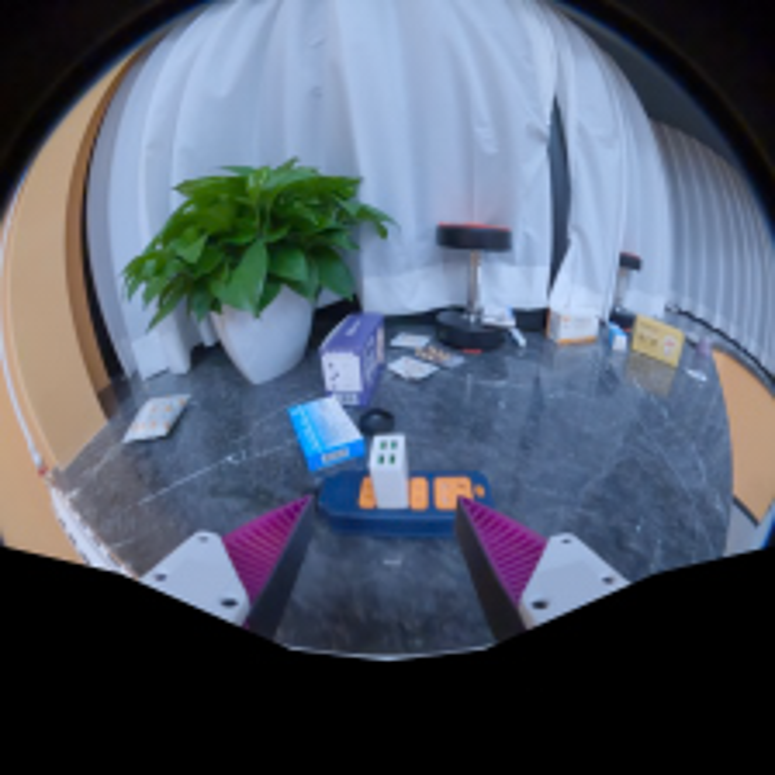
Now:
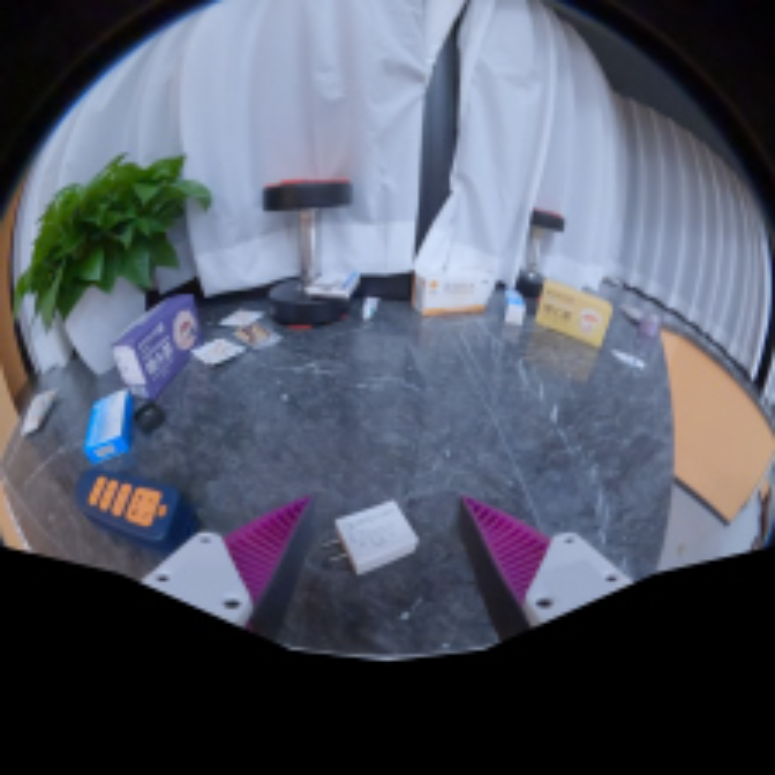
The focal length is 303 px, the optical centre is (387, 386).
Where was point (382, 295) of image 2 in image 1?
[521, 326]
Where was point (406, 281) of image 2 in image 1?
[542, 315]
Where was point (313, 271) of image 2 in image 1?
[478, 303]
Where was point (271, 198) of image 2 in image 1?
[447, 236]
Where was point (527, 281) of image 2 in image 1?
[616, 314]
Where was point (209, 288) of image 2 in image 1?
[371, 311]
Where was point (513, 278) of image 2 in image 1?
[607, 311]
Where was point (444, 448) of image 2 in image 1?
[618, 434]
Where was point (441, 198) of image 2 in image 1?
[564, 246]
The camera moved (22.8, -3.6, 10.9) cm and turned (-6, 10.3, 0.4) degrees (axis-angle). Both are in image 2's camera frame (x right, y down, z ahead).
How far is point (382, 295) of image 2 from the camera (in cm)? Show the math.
Same point in image 1: (521, 326)
Lens distortion: too large to triangulate
Depth ≈ 64.9 cm
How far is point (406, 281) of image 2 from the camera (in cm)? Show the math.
Same point in image 1: (542, 315)
Lens distortion: too large to triangulate
Depth ≈ 62.4 cm
